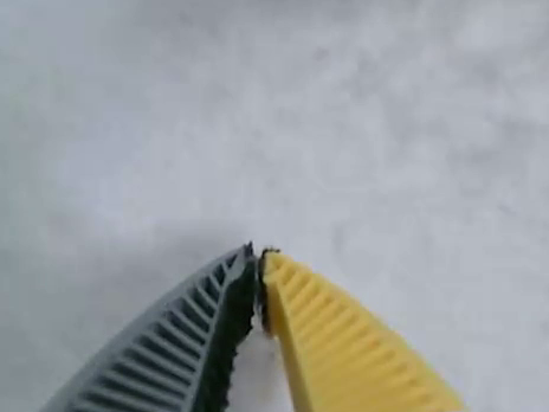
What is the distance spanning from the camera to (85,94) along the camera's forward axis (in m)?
0.165

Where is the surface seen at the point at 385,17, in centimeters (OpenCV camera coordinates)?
(3.2, -5.5, 15.1)

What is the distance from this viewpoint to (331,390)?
9.0 centimetres

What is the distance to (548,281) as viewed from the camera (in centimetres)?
13.6

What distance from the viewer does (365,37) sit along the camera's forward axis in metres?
0.152

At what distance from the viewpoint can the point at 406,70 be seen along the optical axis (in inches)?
5.86

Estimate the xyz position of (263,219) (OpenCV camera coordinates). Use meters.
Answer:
(-0.003, 0.004, 0.151)

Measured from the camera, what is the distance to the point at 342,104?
15.1cm

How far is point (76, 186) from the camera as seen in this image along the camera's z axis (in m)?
0.162

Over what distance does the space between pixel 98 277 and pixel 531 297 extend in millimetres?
118

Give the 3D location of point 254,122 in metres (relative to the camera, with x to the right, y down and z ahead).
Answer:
(-0.006, -0.024, 0.155)

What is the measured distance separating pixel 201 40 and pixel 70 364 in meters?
0.101

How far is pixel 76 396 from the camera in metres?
0.087

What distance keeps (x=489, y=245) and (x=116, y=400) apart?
9.9cm

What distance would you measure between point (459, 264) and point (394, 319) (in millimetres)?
22

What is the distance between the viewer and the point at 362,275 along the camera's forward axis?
0.145 m

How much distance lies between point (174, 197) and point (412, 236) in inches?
2.69

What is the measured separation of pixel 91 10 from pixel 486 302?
14.5cm
